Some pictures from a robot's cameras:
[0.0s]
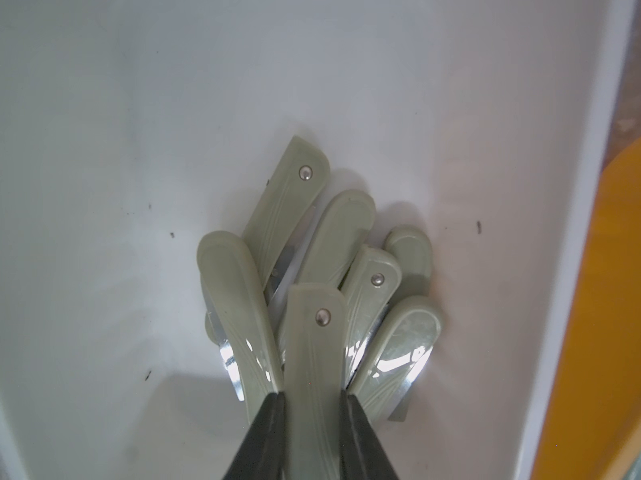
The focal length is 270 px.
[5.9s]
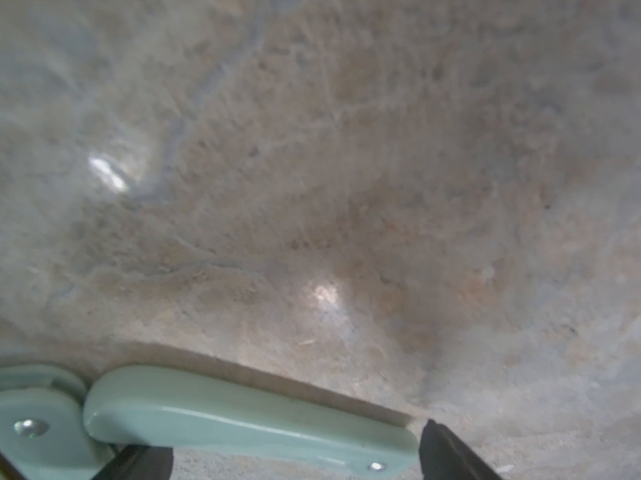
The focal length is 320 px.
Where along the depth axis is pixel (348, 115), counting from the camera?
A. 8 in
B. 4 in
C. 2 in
C.
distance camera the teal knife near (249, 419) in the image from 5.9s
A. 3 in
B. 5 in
A.
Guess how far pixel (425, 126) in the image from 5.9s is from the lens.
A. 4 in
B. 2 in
B.
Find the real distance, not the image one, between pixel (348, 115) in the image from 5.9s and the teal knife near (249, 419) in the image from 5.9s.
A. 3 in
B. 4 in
A.
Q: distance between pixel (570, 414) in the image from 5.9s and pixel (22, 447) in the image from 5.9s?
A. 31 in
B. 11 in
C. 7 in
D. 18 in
C.
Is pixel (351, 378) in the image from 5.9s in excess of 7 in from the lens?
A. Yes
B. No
B.
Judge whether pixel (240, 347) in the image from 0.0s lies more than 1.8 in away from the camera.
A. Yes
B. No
A.
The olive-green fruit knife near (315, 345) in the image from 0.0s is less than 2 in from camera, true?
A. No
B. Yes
A.
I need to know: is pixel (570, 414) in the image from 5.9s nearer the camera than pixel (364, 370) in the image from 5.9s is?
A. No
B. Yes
A.
